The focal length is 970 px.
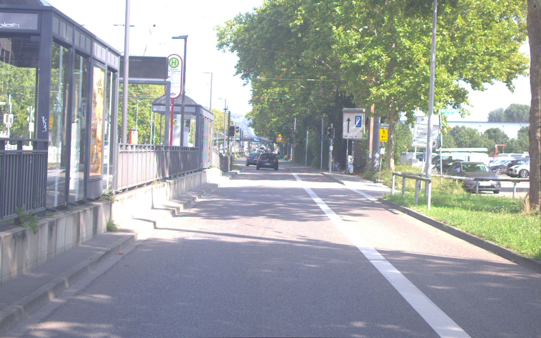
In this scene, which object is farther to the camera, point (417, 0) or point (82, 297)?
point (417, 0)

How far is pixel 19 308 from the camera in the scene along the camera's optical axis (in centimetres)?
818

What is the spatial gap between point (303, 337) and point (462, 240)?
8602mm

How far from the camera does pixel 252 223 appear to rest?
1883 centimetres

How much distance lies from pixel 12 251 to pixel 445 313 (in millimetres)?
4219

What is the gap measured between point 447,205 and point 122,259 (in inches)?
479

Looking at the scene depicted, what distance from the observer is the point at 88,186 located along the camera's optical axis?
14.5 m

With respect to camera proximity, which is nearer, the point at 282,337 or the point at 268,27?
the point at 282,337

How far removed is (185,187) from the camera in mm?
27677

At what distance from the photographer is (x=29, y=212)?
1061cm

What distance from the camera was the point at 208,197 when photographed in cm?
2832

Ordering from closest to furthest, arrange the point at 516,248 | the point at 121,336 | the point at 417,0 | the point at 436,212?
the point at 121,336 < the point at 516,248 < the point at 436,212 < the point at 417,0

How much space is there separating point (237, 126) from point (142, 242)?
54.7m

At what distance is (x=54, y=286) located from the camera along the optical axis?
9.46 metres

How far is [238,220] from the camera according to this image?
64.5 ft

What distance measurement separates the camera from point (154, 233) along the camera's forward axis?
16571mm

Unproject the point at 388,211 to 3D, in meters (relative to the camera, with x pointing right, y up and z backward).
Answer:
(2.85, -1.09, -22.90)

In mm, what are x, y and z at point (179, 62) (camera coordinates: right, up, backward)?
(-2814, 3198, -30293)

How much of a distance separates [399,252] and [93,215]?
4.43m

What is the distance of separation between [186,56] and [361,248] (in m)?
17.0

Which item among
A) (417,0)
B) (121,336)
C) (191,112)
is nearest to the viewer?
(121,336)

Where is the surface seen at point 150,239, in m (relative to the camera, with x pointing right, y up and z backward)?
(-1.86, -1.16, -15.22)
